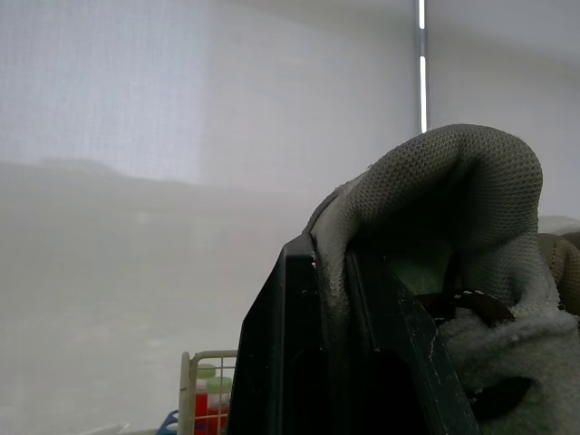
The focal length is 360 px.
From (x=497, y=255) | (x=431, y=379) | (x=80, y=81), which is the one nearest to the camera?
(x=431, y=379)

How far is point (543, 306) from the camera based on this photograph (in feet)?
0.237

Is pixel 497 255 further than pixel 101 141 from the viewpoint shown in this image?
No

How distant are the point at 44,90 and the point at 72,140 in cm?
10.9

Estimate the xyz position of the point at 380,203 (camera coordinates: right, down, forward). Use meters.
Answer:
(0.019, -0.003, 0.078)

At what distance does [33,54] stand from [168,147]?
0.302 meters

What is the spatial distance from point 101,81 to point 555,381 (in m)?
0.861

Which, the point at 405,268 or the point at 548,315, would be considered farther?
the point at 405,268

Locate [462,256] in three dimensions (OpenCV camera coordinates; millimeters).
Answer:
(46, 10, 95)

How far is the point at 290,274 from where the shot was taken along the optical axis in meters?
0.072

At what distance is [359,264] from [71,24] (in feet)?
2.900

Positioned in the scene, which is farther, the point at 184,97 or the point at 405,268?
the point at 184,97

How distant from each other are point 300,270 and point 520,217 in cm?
5.3

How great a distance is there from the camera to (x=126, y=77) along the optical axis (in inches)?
29.51

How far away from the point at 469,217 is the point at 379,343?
46mm

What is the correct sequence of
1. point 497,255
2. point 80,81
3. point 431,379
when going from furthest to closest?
point 80,81 > point 497,255 > point 431,379

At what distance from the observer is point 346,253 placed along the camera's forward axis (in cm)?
7.9

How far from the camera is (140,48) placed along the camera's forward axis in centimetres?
75.9

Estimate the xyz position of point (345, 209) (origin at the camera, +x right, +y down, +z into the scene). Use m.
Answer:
(0.012, -0.002, 0.081)

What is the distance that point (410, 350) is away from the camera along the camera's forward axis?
0.198 ft

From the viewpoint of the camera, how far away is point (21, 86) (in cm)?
68.3

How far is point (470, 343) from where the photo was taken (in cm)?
7.5

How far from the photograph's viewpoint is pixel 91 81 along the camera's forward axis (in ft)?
2.386
